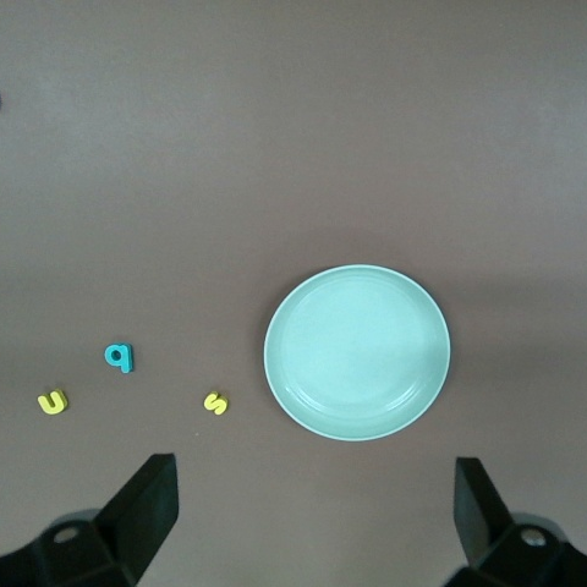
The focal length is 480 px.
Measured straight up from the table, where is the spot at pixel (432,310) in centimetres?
2.0 cm
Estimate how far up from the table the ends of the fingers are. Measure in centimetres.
35.3 cm
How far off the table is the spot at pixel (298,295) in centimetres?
1.8 cm
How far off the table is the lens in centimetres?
49.9 cm
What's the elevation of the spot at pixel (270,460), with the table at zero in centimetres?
0.0 cm
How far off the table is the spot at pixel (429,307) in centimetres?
1.9 cm
